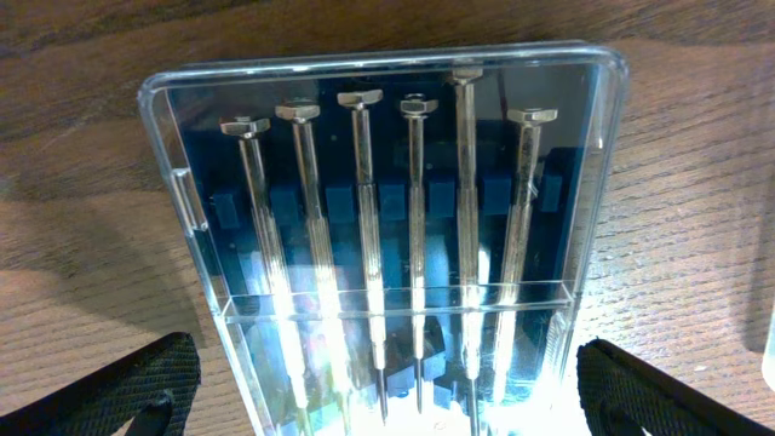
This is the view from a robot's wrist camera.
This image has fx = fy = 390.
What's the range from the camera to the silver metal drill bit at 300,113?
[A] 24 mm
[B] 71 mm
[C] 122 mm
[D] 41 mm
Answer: [B]
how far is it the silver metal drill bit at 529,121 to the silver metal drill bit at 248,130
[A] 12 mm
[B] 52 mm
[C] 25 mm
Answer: [B]
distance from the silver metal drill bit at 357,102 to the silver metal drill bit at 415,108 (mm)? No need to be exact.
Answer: 10 mm.
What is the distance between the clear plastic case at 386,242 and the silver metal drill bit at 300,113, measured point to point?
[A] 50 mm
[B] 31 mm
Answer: [B]
